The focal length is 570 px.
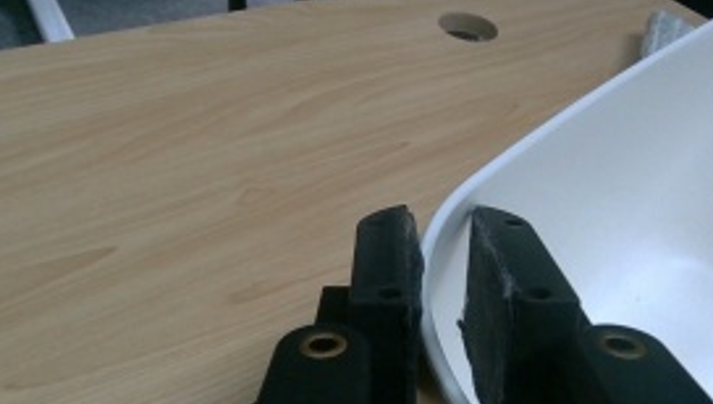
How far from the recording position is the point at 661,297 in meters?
0.257

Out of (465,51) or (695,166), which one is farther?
(465,51)

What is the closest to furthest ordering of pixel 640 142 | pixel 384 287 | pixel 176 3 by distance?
pixel 384 287 → pixel 640 142 → pixel 176 3

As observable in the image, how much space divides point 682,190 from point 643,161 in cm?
5.3

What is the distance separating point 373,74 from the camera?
403 millimetres

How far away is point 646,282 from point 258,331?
18.0 cm

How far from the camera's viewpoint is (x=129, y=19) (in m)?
1.590

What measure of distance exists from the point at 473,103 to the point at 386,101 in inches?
2.39

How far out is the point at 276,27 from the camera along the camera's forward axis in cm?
43.7

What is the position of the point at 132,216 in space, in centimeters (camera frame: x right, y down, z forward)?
(-11.1, 0.7, 28.7)

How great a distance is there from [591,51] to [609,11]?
0.090 m

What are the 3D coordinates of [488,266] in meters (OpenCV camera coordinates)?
(0.021, 0.010, 0.090)

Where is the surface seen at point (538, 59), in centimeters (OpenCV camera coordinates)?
(14.3, -11.2, 44.6)

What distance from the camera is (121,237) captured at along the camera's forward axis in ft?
0.905

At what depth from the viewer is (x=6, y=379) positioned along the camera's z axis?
220mm

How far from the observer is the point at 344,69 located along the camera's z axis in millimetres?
405

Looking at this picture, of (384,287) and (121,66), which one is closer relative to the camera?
(384,287)

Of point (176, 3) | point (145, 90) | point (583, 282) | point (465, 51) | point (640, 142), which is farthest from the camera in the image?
point (176, 3)

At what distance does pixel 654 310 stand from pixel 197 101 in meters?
0.281

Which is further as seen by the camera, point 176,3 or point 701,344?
point 176,3

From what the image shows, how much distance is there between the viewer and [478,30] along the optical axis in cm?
47.2

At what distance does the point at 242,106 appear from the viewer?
362mm

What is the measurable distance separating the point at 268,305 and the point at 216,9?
158.4 centimetres
